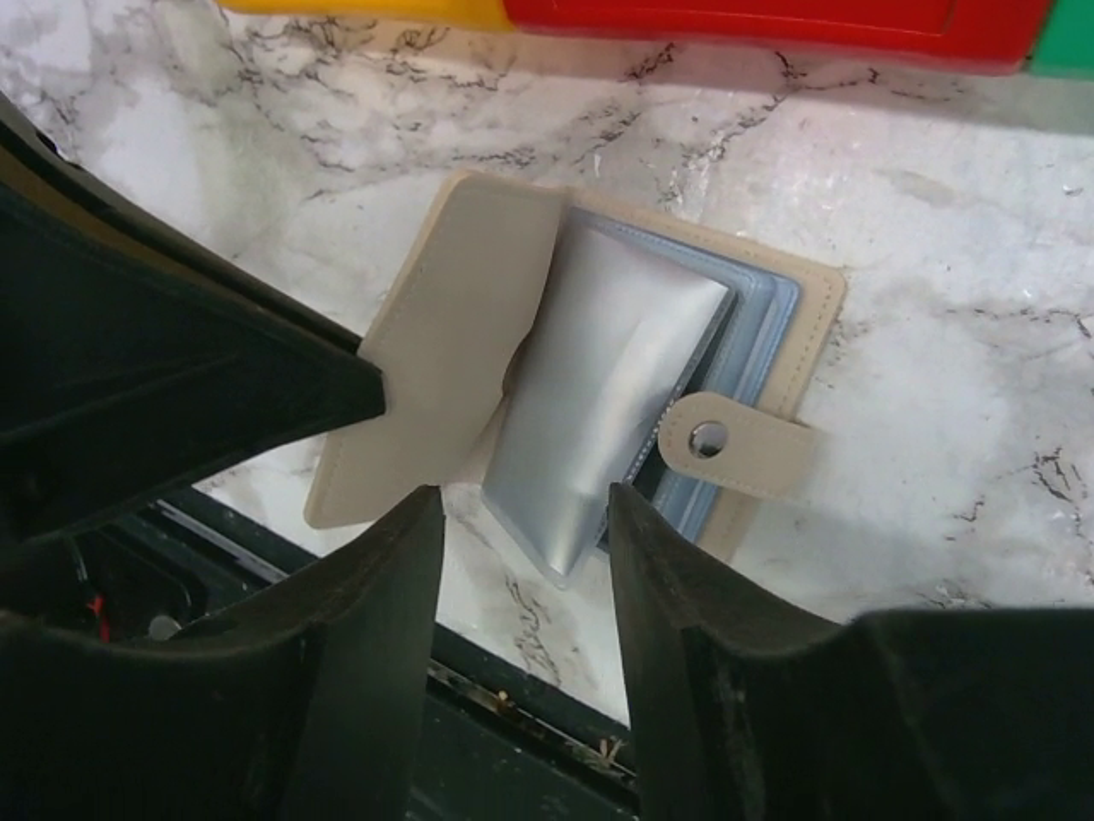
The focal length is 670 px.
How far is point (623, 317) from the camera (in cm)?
18.5
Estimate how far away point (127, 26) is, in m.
0.293
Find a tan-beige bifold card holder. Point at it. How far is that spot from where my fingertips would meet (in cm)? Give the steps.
Where the fingertips would meet: pixel (524, 503), depth ≈ 14.9 cm
Tan-beige bifold card holder: pixel (640, 346), depth ≈ 18.2 cm
Ahead = object depth - fingertip depth = 18.2 - 14.9 = 3.3 cm
Right of the fingertips ≈ 3.0 cm
Down from the fingertips ≈ -3.8 cm
Straight-line distance = sqrt(ahead^2 + right^2 + down^2) = sqrt(3.3^2 + 3.0^2 + (-3.8)^2) = 5.9 cm
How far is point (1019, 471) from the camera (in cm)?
16.4
